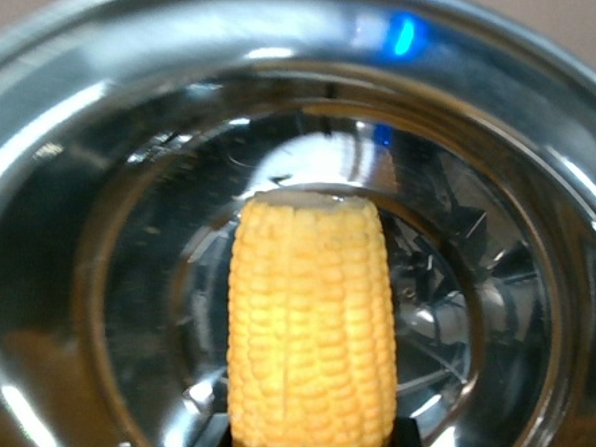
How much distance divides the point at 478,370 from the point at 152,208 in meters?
0.14

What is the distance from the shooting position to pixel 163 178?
19.0cm

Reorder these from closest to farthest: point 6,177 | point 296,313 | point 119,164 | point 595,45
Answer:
point 296,313 → point 6,177 → point 119,164 → point 595,45

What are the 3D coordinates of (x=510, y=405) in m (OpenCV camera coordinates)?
(0.085, 0.073, 0.196)

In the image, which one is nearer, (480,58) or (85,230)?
(480,58)

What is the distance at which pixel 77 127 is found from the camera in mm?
155

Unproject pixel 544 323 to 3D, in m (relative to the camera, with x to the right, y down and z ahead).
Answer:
(0.095, 0.039, 0.190)

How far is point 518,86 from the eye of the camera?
0.14 meters

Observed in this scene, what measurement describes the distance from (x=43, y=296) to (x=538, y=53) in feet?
0.57

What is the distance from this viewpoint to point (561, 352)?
0.608ft

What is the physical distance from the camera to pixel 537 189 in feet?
0.57

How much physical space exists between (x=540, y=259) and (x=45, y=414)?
187 mm

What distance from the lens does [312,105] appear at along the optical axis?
0.17 metres

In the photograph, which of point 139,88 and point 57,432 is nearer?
point 139,88

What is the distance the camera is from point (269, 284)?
0.428 ft

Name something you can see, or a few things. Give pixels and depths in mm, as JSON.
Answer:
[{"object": "corn", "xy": [308, 376], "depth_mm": 129}]

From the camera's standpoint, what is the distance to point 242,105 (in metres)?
0.17

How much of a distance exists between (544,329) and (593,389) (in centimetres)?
2.8
